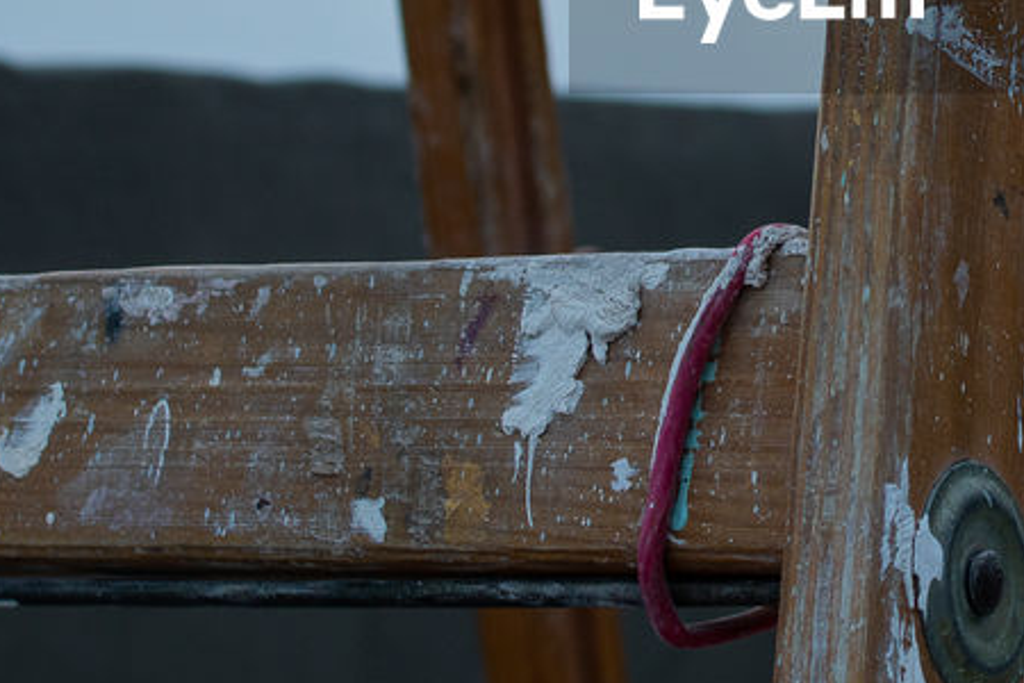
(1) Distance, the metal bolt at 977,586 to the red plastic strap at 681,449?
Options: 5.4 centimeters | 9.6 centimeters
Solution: 5.4 centimeters
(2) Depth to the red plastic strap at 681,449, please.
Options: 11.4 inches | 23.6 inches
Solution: 23.6 inches
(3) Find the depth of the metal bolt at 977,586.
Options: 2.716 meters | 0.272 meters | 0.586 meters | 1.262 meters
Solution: 0.586 meters
